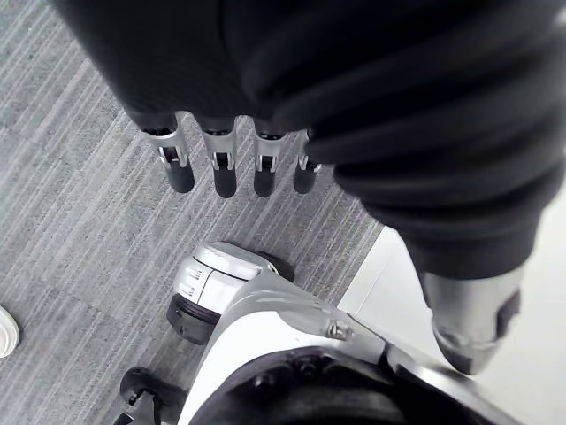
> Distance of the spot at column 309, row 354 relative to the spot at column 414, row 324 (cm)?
37.3
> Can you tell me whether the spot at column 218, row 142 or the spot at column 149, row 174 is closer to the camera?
spot at column 218, row 142
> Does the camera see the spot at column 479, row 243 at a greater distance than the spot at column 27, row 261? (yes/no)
No
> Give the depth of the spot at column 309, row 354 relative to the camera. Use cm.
11.4
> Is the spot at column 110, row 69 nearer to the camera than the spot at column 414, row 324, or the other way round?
spot at column 110, row 69
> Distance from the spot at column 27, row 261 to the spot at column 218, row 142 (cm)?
61.9
